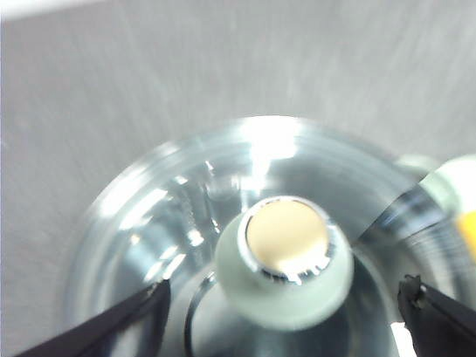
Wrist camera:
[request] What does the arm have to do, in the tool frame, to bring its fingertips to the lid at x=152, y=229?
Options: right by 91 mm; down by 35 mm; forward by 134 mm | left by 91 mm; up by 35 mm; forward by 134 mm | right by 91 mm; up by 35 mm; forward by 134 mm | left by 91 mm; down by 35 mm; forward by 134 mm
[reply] left by 91 mm; down by 35 mm; forward by 134 mm
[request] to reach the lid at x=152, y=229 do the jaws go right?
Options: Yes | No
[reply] No
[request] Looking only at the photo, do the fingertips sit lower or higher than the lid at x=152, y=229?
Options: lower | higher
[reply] lower
